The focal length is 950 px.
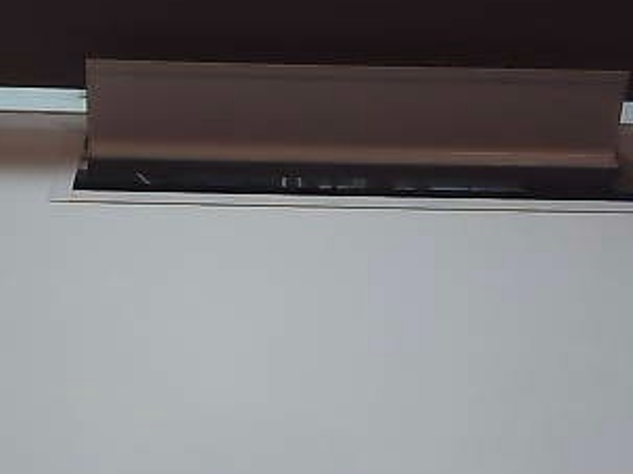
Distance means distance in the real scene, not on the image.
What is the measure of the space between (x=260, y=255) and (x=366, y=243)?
0.066 meters

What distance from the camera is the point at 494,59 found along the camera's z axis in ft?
2.301

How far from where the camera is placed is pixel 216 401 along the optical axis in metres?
0.399

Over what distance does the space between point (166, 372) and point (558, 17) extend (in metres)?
0.419

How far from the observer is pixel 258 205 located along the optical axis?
59.2 cm

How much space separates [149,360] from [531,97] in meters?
0.389

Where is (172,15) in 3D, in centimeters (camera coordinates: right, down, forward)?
(-9.9, -15.1, 65.3)

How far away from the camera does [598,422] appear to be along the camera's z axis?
41.8 cm

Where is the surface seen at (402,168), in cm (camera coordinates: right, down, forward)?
(5.8, -4.7, 66.9)

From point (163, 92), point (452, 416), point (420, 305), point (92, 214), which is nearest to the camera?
point (452, 416)

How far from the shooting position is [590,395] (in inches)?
17.18

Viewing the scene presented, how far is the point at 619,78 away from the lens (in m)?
0.699

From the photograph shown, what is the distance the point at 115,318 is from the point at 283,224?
14.8cm

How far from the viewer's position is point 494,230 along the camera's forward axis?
589 millimetres

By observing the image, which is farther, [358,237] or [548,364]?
[358,237]

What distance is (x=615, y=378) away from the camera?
45.1cm

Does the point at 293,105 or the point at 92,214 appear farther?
the point at 293,105

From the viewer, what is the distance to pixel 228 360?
429 mm

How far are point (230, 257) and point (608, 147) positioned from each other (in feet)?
1.083

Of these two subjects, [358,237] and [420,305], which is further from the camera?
[358,237]

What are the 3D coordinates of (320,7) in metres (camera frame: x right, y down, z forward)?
(0.002, -0.156, 0.666)

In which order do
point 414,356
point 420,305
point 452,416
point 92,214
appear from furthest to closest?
1. point 92,214
2. point 420,305
3. point 414,356
4. point 452,416

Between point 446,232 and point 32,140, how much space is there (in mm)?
292
